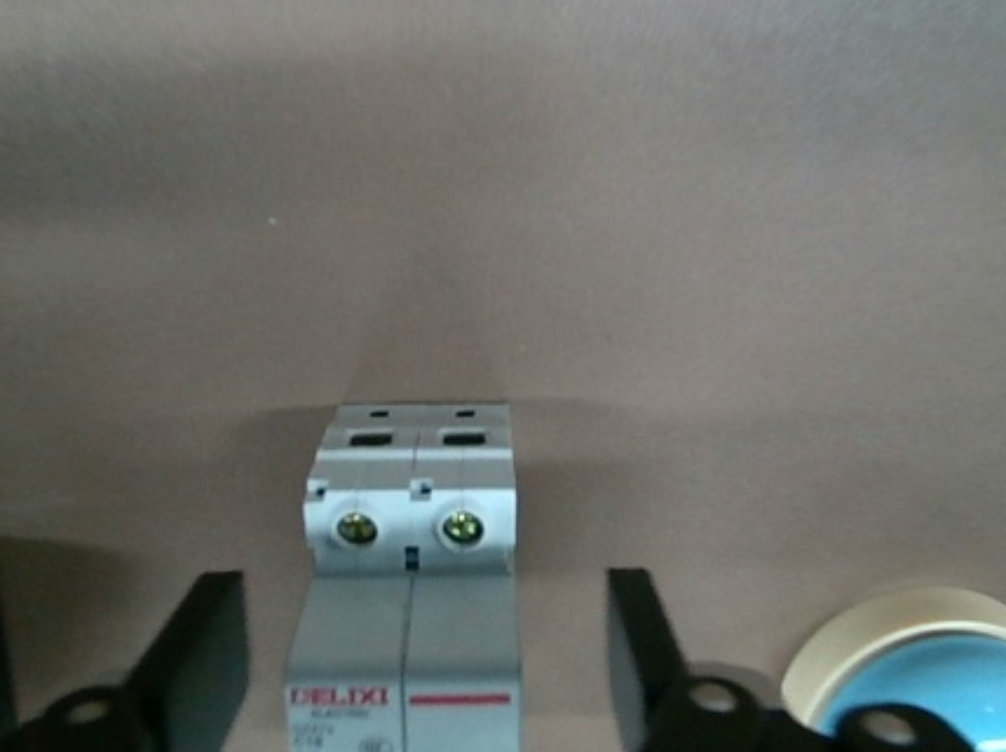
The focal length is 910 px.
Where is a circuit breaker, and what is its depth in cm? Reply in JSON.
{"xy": [402, 671], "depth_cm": 13.6}
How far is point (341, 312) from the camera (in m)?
0.187
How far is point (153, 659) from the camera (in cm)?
12.5
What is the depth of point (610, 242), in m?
0.183
